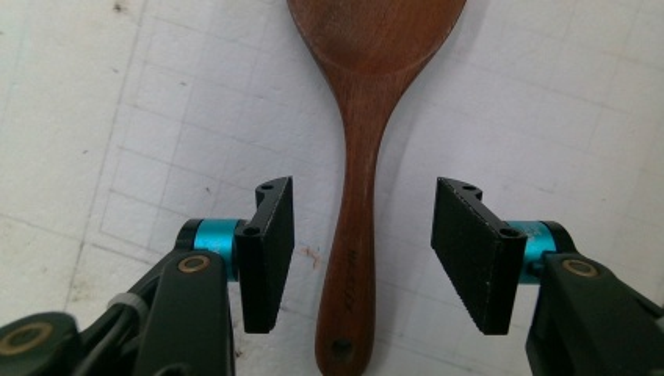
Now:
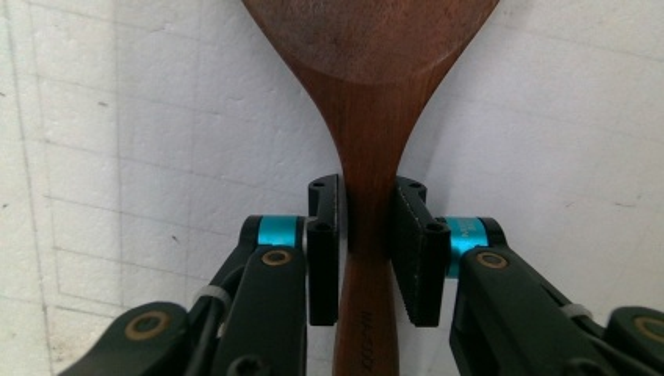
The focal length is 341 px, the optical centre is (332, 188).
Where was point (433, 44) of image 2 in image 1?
[409, 58]
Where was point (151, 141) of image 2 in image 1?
[209, 112]
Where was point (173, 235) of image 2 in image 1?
[207, 187]
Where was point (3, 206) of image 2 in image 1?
[84, 151]
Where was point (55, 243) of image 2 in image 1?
[112, 186]
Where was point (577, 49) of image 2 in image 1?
[502, 78]
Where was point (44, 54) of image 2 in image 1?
[155, 48]
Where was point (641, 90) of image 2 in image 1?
[547, 108]
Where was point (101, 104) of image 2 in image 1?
[181, 83]
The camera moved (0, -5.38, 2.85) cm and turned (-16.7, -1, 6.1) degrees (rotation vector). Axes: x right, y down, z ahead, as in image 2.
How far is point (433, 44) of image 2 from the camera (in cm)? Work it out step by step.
Match in image 1: (409, 58)
Lens distortion: small
Corrected for the turn = (409, 58) rotated by (16.7, 1, -6.1) degrees = (407, -85)
Parallax in y = -85 - 44 = -129 px
Pixels from centre = -85 - 188 = -273 px
Depth = (focal length × move down - pixels from centre × move ahead) / parallax = (341 × (-5.38) - (-273) × 2.85) / (-129) = (-1834.58 - (-778.05)) / (-129) = -1056.53 / (-129) = 8.2 cm
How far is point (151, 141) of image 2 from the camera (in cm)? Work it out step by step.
Match in image 1: (209, 112)
Lens distortion: small
Corrected for the turn = (209, 112) rotated by (16.7, 1, -6.1) degrees = (189, 14)
Parallax in y = 14 - 141 = -127 px
Pixels from centre = 14 - 188 = -174 px
Depth = (focal length × move down - pixels from centre × move ahead) / parallax = (341 × (-5.38) - (-174) × 2.85) / (-127) = (-1834.58 - (-495.9)) / (-127) = -1338.68 / (-127) = 10.5 cm
